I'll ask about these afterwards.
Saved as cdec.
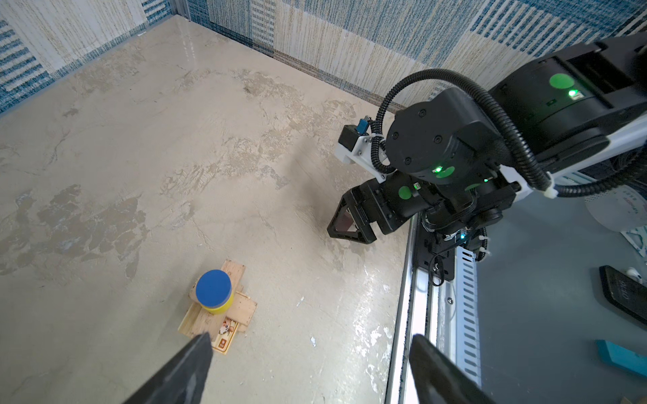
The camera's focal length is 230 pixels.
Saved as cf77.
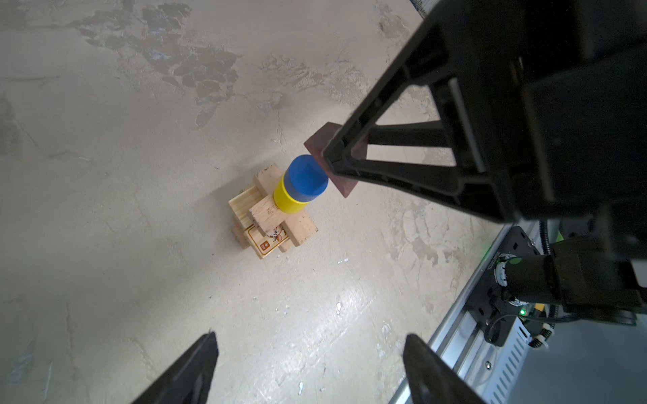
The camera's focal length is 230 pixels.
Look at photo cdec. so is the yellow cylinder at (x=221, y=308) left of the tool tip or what Yes
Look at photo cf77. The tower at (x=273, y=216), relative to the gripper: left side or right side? Left
